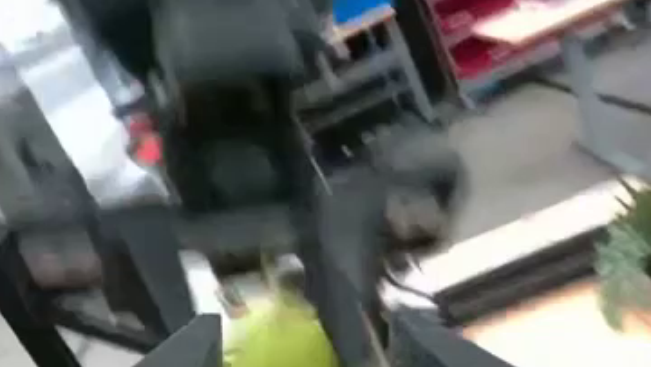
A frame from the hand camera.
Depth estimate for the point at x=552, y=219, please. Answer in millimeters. 801 mm
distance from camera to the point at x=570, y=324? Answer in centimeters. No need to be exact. 60 cm
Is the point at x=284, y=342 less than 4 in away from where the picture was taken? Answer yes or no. no
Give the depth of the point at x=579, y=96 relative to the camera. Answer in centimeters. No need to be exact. 283 cm
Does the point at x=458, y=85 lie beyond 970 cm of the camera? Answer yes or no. no
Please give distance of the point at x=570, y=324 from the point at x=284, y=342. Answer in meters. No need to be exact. 0.51 m
